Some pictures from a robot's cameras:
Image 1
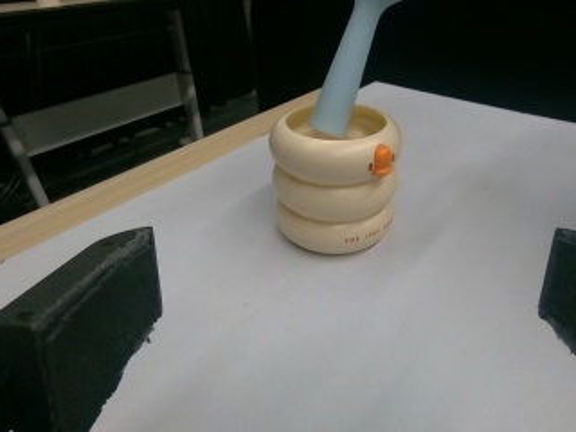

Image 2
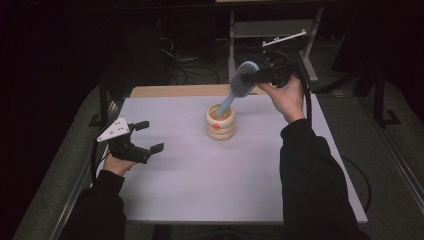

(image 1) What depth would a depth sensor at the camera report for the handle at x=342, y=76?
around 29.5cm

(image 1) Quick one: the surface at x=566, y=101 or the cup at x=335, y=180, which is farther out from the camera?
the surface at x=566, y=101

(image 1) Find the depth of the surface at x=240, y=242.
around 34.4cm

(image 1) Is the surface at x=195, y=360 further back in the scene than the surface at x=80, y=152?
no

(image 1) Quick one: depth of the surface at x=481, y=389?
around 22.0cm

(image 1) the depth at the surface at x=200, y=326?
around 27.1cm

